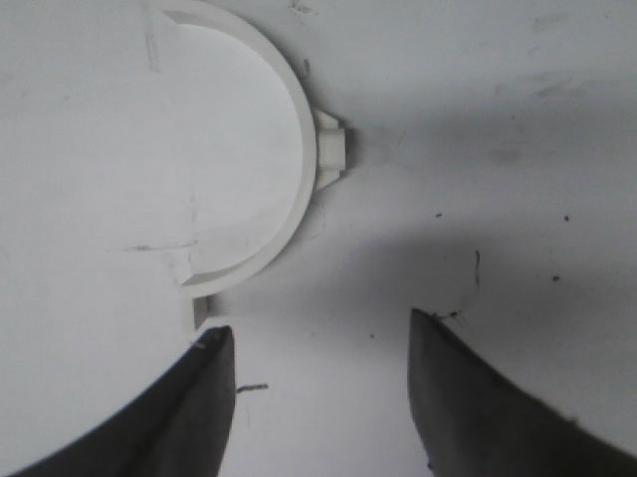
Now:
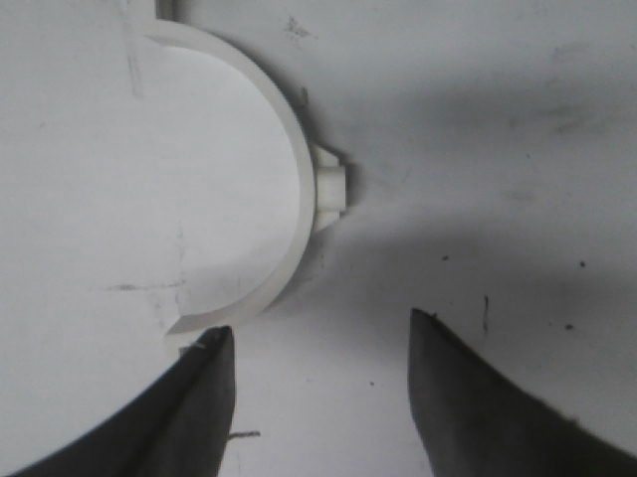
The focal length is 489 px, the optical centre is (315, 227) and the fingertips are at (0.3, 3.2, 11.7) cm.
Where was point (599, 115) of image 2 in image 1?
[578, 79]
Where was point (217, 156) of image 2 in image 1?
[226, 125]
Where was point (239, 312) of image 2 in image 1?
[245, 271]
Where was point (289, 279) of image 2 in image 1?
[289, 239]
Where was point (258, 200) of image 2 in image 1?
[264, 164]
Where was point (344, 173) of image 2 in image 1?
[344, 137]
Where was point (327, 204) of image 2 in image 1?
[328, 163]
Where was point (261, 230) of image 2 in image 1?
[266, 192]
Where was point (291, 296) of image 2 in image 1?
[295, 254]
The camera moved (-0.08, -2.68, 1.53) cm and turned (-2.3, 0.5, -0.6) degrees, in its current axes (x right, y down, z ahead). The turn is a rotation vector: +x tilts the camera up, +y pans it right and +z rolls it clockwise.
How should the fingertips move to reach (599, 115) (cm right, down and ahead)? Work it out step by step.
Same point in image 1: (578, 79)
Lens distortion: small
Corrected for the turn = (578, 79) rotated by (2.3, -0.5, 0.6) degrees = (578, 61)
Parallax in y = 61 - 115 = -54 px
Pixels from centre = 61 - 227 = -166 px
Depth = (focal length * move down - pixels from centre * move ahead) / parallax = (489 * (-2.68) - (-166) * 1.53) / (-54) = (-1310.52 - (-253.98)) / (-54) = -1056.54 / (-54) = 19.6 cm
Right of the camera = (x - centre x) * depth / focal length = (599 - 315) * 19.6 / 489 = 11.4 cm
Down from the camera = (y - centre y) * depth / focal length = (115 - 227) * 19.6 / 489 = -4.5 cm
From the fingertips = (right, down, depth) - fingertips = (11.4, -4.5, 19.6) - (0.3, 3.2, 11.7) = (11.1, -7.7, 7.9) cm
Between the fingers? no
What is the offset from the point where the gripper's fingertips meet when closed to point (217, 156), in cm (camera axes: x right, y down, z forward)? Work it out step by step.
Same point in image 1: (226, 125)
Lens distortion: small
Corrected for the turn = (226, 125) rotated by (2.3, -0.5, 0.6) degrees = (222, 103)
Parallax in y = 103 - 156 = -53 px
Pixels from centre = 103 - 227 = -124 px
Depth = (focal length * move down - pixels from centre * move ahead) / parallax = (489 * (-2.68) - (-124) * 1.53) / (-53) = (-1310.52 - (-189.72)) / (-53) = -1120.8 / (-53) = 21.1 cm
Right of the camera = (x - centre x) * depth / focal length = (217 - 315) * 21.1 / 489 = -4.2 cm
Down from the camera = (y - centre y) * depth / focal length = (156 - 227) * 21.1 / 489 = -3.1 cm
From the fingertips = (right, down, depth) - fingertips = (-4.2, -3.1, 21.1) - (0.3, 3.2, 11.7) = (-4.5, -6.3, 9.4) cm
Between the fingers? no
